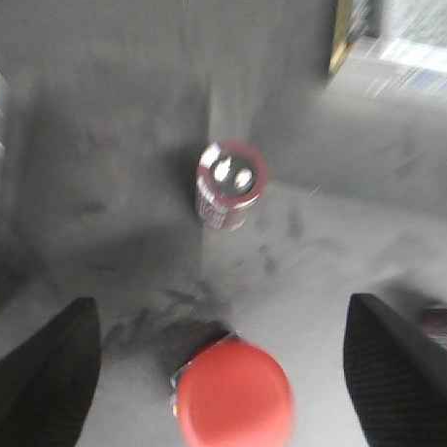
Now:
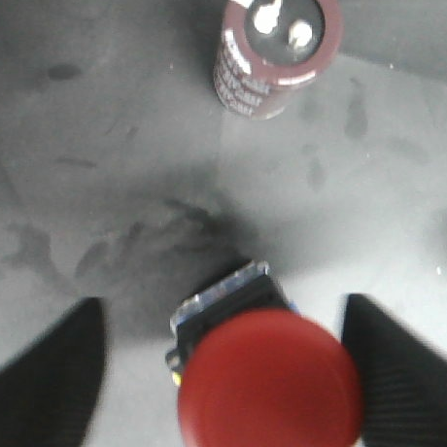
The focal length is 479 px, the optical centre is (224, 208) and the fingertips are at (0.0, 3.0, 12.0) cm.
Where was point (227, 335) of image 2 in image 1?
[204, 362]
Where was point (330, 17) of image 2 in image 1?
[260, 167]
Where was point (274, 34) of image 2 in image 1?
[226, 179]
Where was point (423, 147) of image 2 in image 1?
[343, 243]
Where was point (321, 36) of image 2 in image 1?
[255, 178]
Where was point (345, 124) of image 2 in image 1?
[287, 231]
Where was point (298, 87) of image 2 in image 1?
[243, 209]
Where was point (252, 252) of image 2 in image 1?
[229, 325]
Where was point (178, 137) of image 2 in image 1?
[172, 246]
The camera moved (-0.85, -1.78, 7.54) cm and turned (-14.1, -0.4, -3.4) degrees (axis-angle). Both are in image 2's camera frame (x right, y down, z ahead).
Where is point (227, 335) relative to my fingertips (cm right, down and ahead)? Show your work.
Match in image 1: (204, 362)
Lens distortion: small
Without the rotation = (204, 362) rotated by (14.1, 0.4, 3.4) degrees = (203, 238)
Disparity in y = 238 - 335 = -97 px
Pixels from centre = 238 - 208 = 30 px
Depth = (focal length * move down - pixels from centre * move ahead) / disparity = (479 * (-1.78) - 30 * 7.54) / (-97) = (-852.62 - 226.2) / (-97) = -1078.82 / (-97) = 11.1 cm
Right of the camera = (x - centre x) * depth / focal length = (227 - 224) * 11.1 / 479 = 0.1 cm
Down from the camera = (y - centre y) * depth / focal length = (335 - 208) * 11.1 / 479 = 2.9 cm
Offset = (right, down, depth) - fingertips = (0.1, 2.9, 11.1) - (0.0, 3.0, 12.0) = (0.1, -0.1, -0.9) cm
Would closing now pinch that exact spot? yes
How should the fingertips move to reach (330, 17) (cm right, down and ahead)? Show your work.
Match in image 1: (260, 167)
Lens distortion: small
Without the rotation = (260, 167) rotated by (14.1, 0.4, 3.4) degrees = (272, 46)
Disparity in x = 272 - 330 = -58 px
Pixels from centre = 272 - 224 = 48 px
Depth = (focal length * move right - pixels from centre * move ahead) / disparity = (479 * (-0.85) - 48 * 7.54) / (-58) = (-407.15 - 361.92) / (-58) = -769.07 / (-58) = 13.3 cm
Right of the camera = (x - centre x) * depth / focal length = (330 - 224) * 13.3 / 479 = 2.9 cm
Down from the camera = (y - centre y) * depth / focal length = (17 - 208) * 13.3 / 479 = -5.3 cm
Offset = (right, down, depth) - fingertips = (2.9, -5.3, 13.3) - (0.0, 3.0, 12.0) = (2.9, -8.3, 1.3) cm
Would closing now pinch that exact spot? no
